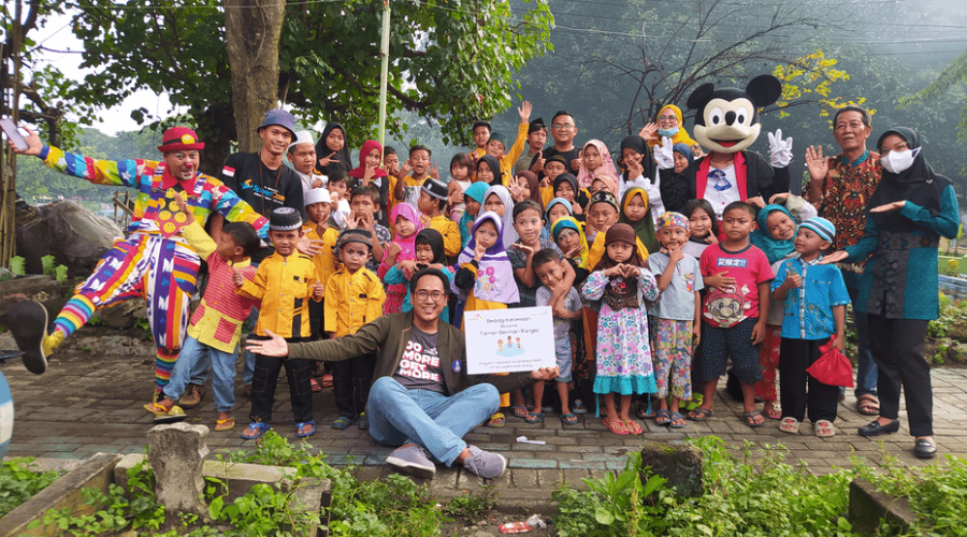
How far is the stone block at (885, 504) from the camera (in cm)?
277.3
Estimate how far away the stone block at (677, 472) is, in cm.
298.4
